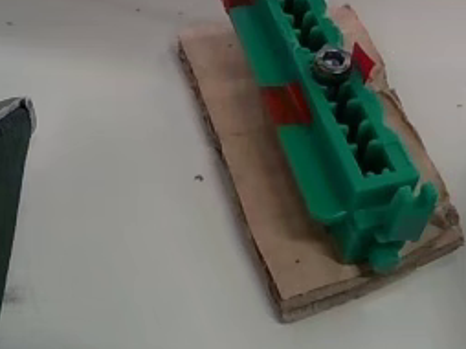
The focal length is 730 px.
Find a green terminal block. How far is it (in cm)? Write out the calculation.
Location: (358, 180)
Edge pixels: (279, 135), (371, 89)
Apparent size = sqrt((371 - 279)**2 + (135 - 89)**2) = 103 px
True size ~ 1.3 cm
Distance from the camera = focal length * true size / apparent size = 730 * 1.3 / 103 = 9.2 cm
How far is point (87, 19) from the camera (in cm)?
12.5
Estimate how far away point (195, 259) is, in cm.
9.5
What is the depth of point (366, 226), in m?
0.09
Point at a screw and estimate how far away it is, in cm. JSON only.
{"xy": [334, 61], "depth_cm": 9.5}
